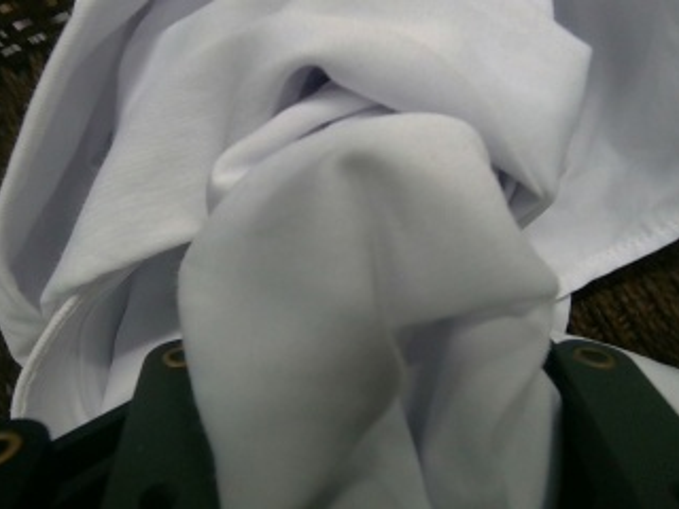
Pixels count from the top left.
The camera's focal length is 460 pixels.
What is the distance between the surface at (673, 353) and the surface at (35, 77), measured point to point, in inches? Leave out the unit. Answer: 10.9
I need to know: is the surface at (646, 408) nearer the camera than the surface at (612, 278) is? Write 1 for yes and 0 for no. Answer: 1
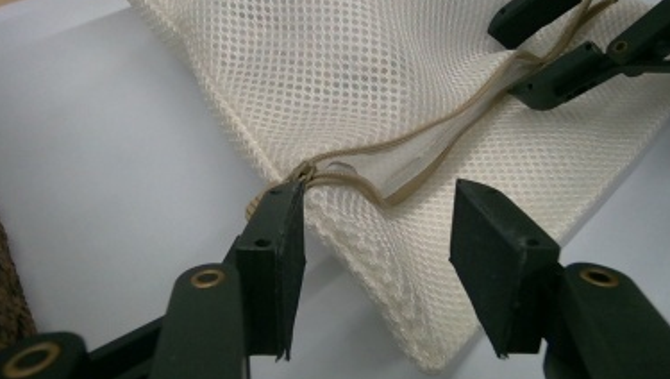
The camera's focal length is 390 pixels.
What is the distance between the surface at (370, 156) and the surface at (461, 115), measured point to point, in inches? Leave out the unit. Answer: 2.2
I need to know: is the surface at (70, 261) nearer the camera than the surface at (370, 156) is? Write 1 for yes and 0 for no. Answer: 0
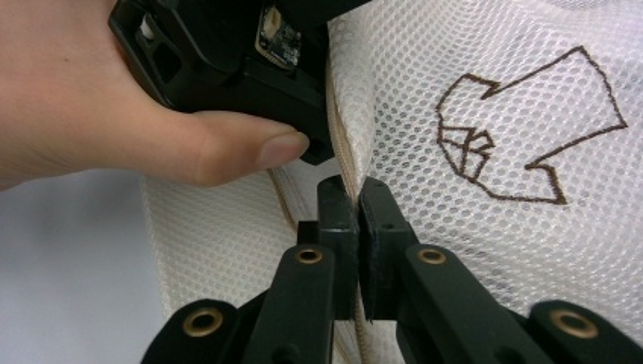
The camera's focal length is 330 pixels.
What is the distance between the surface at (141, 61) and the surface at (272, 41), measured point to point, in inches? Leave out the unit. Answer: 1.4
I need to know: is the surface at (528, 237) nearer the camera than the surface at (272, 41) is? Write 1 for yes and 0 for no. Answer: 0
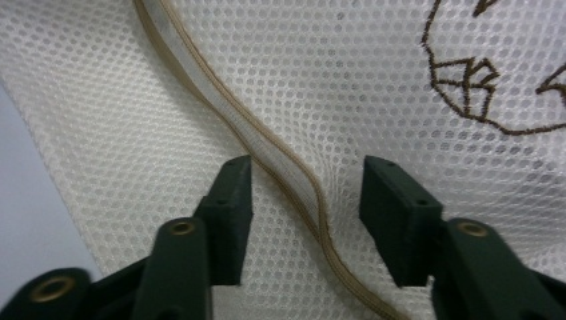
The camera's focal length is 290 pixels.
What is the distance between the surface at (413, 280) and the surface at (140, 190), measured point to point, in inches? Leave out the unit. Answer: 3.2
